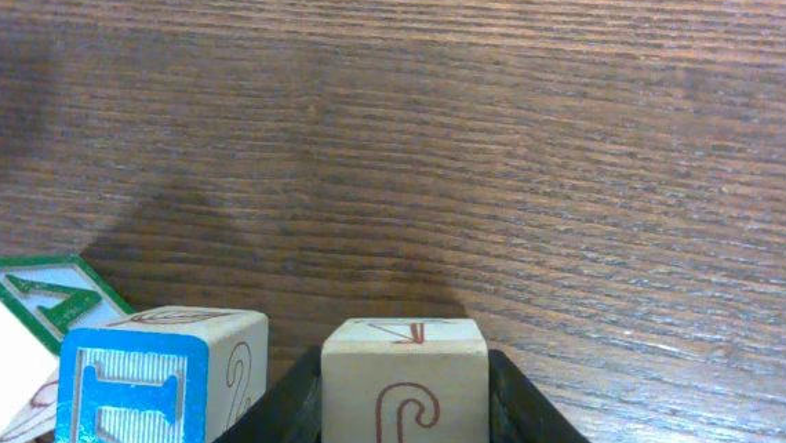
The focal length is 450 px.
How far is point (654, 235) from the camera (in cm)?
11.0
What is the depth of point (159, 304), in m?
0.117
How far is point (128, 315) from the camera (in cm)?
10.4
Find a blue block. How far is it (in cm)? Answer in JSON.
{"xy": [133, 394], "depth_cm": 8.4}
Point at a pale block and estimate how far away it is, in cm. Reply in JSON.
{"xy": [163, 369], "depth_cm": 8.3}
